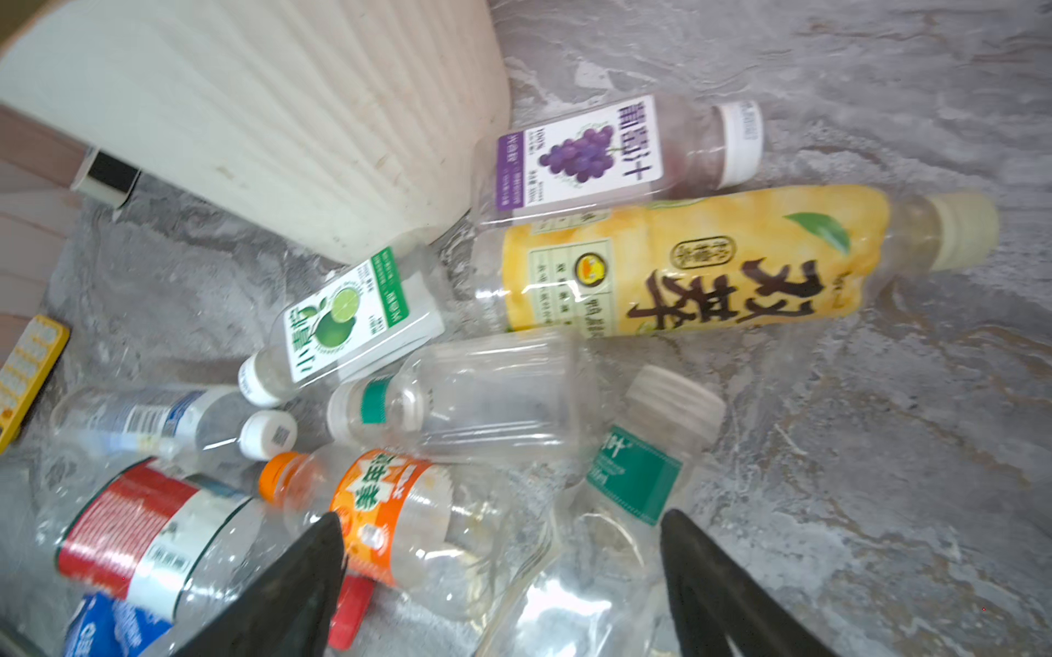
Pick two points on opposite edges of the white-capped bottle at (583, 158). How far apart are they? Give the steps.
Actual size: about 15.5 cm
Edge pixels: (474, 175), (763, 131)
Apparent size = sqrt((763 - 474)^2 + (175 - 131)^2) = 292 px
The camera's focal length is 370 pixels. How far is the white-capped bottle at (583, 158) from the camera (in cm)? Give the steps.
Depth = focal length * actual size / apparent size = 370 * 15.5 / 292 = 19.6 cm
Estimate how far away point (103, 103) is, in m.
0.138
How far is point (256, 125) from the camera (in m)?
0.159
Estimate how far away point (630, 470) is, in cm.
15.6
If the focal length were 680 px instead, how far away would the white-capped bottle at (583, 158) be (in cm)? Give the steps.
Depth = focal length * actual size / apparent size = 680 * 15.5 / 292 = 36.1 cm
